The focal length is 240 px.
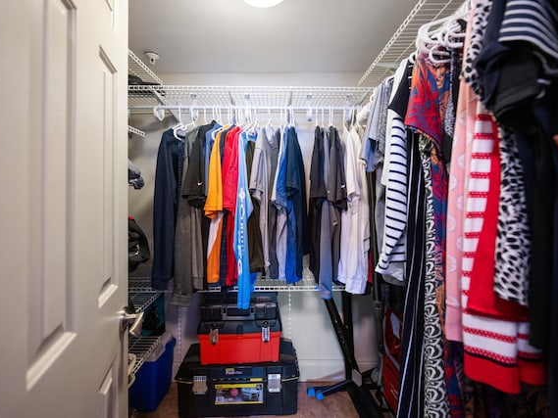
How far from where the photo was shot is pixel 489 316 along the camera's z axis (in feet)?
1.50

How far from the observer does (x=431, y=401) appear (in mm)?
603

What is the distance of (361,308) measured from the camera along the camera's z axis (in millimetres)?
1777

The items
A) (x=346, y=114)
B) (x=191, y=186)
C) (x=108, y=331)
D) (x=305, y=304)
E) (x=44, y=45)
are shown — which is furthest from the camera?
(x=305, y=304)

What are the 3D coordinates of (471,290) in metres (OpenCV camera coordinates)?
(0.39, 0.17, 0.48)

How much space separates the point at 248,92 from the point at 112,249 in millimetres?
1204

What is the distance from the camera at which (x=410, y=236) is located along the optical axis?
73 centimetres

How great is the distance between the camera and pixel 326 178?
4.20 feet

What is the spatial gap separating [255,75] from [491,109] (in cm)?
163

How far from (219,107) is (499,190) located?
1368 mm

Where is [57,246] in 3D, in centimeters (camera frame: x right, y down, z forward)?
(-39, 7, 43)

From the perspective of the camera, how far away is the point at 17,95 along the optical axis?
330 mm

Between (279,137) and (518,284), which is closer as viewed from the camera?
(518,284)

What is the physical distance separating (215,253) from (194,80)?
51.0 inches

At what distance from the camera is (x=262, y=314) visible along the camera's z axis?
4.91 ft

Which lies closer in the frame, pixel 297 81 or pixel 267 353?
pixel 267 353

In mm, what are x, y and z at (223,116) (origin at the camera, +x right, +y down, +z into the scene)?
(-398, -661, 1715)

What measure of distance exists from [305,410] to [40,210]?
1.70 meters

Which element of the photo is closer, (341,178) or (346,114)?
(341,178)

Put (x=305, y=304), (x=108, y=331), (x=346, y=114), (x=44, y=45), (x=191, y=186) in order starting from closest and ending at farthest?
(x=44, y=45)
(x=108, y=331)
(x=191, y=186)
(x=346, y=114)
(x=305, y=304)

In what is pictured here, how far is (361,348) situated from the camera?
178 cm

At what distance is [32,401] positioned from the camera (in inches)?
13.9

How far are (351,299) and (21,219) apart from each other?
174 cm
